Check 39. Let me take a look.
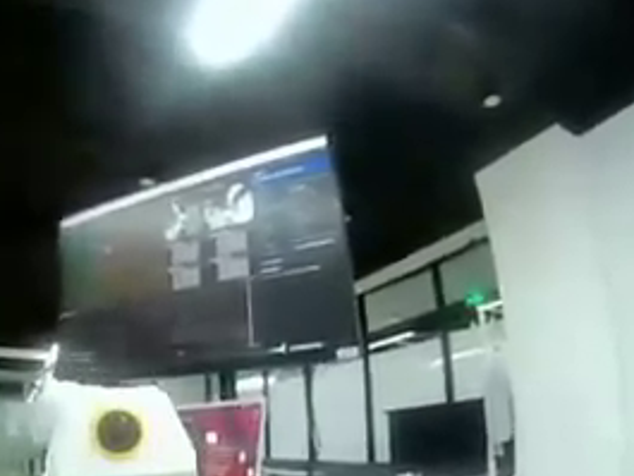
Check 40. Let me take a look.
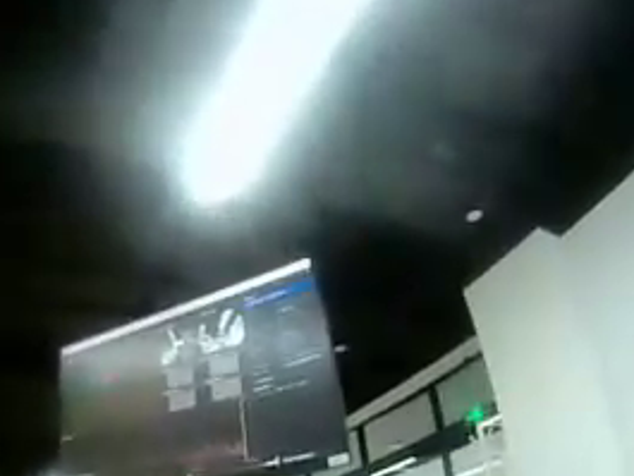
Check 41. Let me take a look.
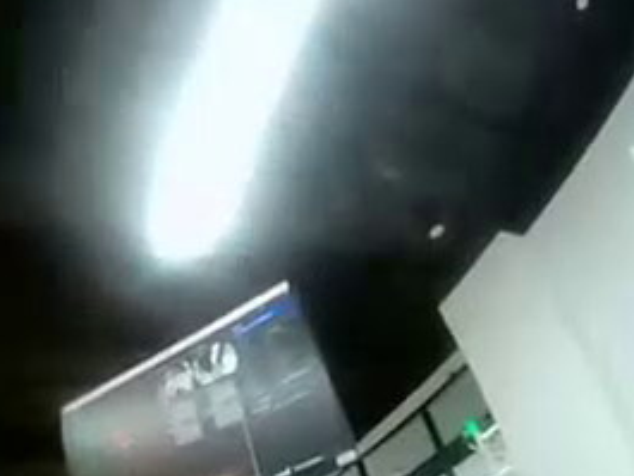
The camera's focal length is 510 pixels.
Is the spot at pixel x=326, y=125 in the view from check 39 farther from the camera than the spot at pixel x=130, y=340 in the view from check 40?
Yes
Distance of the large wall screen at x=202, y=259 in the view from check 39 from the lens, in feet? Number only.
2.7
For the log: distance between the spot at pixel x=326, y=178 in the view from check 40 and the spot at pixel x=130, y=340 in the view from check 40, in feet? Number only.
5.6
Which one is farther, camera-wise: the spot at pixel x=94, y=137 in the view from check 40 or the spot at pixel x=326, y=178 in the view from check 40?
spot at pixel x=326, y=178 in the view from check 40
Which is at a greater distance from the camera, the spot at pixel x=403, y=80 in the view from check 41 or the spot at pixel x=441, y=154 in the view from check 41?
spot at pixel x=441, y=154 in the view from check 41
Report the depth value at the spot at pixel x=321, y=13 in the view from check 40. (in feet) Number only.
5.2
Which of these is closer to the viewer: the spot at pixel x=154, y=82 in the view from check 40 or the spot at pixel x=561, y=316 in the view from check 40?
spot at pixel x=154, y=82 in the view from check 40
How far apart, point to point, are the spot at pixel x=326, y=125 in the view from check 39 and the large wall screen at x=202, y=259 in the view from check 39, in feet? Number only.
6.9
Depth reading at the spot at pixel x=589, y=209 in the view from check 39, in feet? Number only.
8.4
